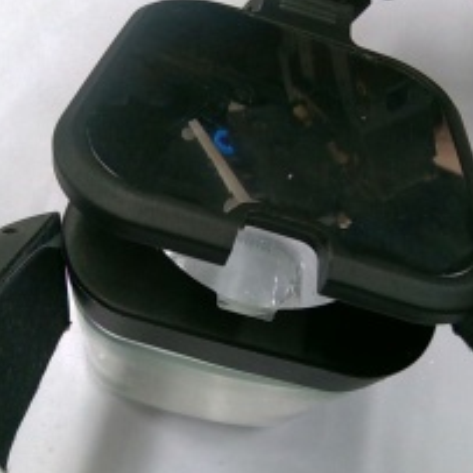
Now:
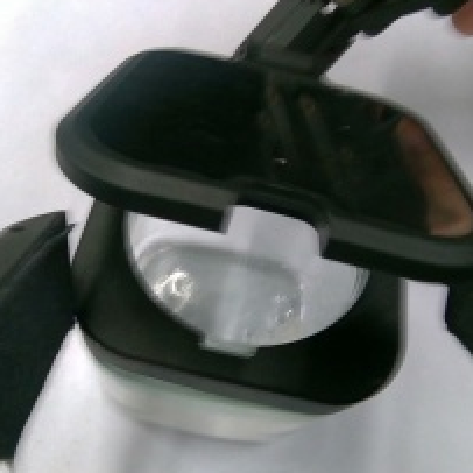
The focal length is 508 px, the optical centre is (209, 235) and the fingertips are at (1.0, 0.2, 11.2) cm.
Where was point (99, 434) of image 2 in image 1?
[81, 415]
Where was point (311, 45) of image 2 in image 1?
out of view
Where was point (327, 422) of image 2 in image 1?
[333, 406]
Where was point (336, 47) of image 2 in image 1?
[358, 2]
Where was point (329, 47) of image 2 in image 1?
out of view
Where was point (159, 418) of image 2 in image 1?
[150, 395]
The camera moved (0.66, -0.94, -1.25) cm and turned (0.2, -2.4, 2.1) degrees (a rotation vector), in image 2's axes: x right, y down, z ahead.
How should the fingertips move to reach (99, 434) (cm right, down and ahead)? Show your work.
Match in image 1: (81, 415)
Lens distortion: small
With the camera's turn undone = (81, 415) rotated by (-0.2, 2.4, -2.1) degrees = (110, 419)
Parallax in y = 419 − 434 = -15 px
Pixels from centre = 419 − 235 = 184 px
Depth = (focal length × move down − pixels from centre × move ahead) ÷ parallax = (508 × (-0.94) − 184 × (-1.25)) ÷ (-15) = (-477.52 − (-230)) ÷ (-15) = -247.52 ÷ (-15) = 16.5 cm
Right of the camera = (x − centre x) × depth ÷ focal length = (99 − 209) × 16.5 ÷ 508 = -3.6 cm
Down from the camera = (y − centre y) × depth ÷ focal length = (434 − 235) × 16.5 ÷ 508 = 6.5 cm
Offset = (right, down, depth) − fingertips = (-3.6, 6.5, 16.5) − (1.0, 0.2, 11.2) = (-4.6, 6.3, 5.3) cm
Would closing now pinch that exact spot? no
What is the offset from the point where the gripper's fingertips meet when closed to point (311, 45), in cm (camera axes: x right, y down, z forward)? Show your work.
Match in image 1: out of view, so can't triangulate
Depth ≈ 16.1 cm
Right of the camera = (x − centre x) × depth ÷ focal length = (311 − 209) × 16.1 ÷ 508 = 3.2 cm
Down from the camera = (y − centre y) × depth ÷ focal length = (45 − 235) × 16.1 ÷ 508 = -6.0 cm
Offset = (right, down, depth) − fingertips = (3.2, -6.0, 16.1) − (1.0, 0.2, 11.2) = (2.2, -6.2, 4.9) cm
Would closing now pinch that exact spot? no
